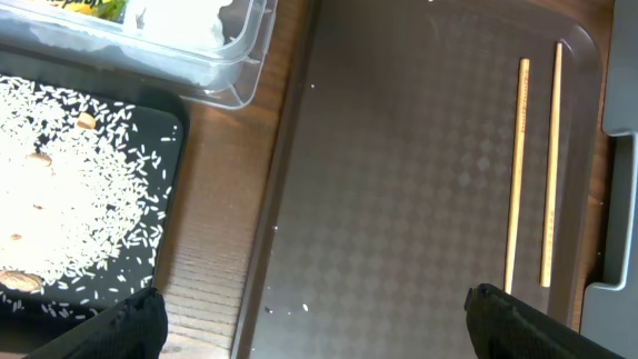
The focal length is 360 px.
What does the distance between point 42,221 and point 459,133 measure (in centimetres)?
35.0

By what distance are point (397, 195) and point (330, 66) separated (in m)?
0.13

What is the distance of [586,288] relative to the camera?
1.174 feet

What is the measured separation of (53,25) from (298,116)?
0.18 meters

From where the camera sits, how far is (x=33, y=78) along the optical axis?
0.861 feet

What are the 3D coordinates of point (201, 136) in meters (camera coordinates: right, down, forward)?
(-0.095, -0.035, 0.290)

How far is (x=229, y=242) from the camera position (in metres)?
0.29

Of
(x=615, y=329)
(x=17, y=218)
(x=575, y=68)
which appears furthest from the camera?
(x=575, y=68)

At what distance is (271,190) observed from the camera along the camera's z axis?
299 mm

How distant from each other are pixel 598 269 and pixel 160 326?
0.42m

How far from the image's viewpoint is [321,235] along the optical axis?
30.6 cm

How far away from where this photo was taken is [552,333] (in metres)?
0.06

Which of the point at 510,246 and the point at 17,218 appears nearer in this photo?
the point at 17,218

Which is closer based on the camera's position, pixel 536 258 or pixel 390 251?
pixel 390 251

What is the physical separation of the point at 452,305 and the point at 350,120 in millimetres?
190

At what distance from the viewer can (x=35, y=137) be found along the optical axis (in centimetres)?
26.1

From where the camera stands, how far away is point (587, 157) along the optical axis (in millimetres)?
364

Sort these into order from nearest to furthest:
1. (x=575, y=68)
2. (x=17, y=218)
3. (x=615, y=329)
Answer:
(x=17, y=218)
(x=615, y=329)
(x=575, y=68)

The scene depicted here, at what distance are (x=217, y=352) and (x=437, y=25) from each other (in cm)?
34.6

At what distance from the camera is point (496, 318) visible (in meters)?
0.08

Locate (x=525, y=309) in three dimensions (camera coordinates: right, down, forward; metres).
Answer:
(0.042, 0.027, 0.074)

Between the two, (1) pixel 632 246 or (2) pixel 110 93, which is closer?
(2) pixel 110 93

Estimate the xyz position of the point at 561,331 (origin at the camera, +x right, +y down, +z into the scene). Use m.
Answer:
(0.043, 0.027, 0.065)
